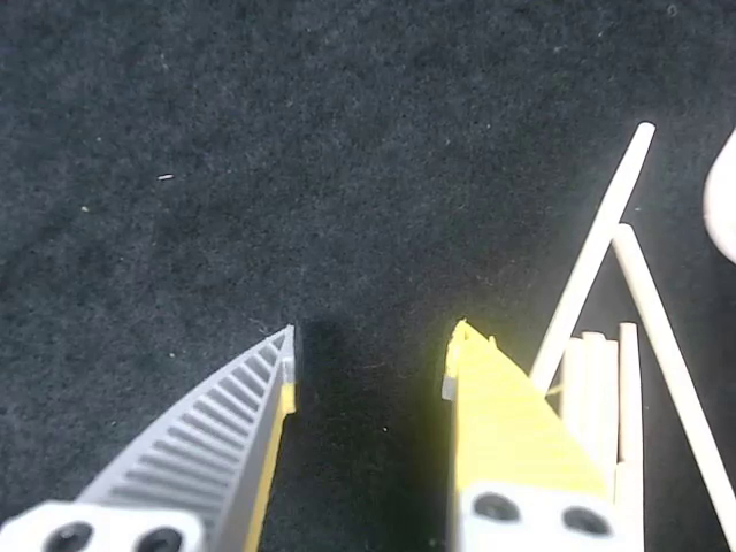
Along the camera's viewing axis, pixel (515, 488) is 3in out.
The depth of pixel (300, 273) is 5in.
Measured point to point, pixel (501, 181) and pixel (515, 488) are 3in apart.
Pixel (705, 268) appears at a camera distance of 6in.
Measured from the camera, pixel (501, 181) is 5in away.
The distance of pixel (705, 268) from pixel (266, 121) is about 5in.
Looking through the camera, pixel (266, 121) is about 5in away.
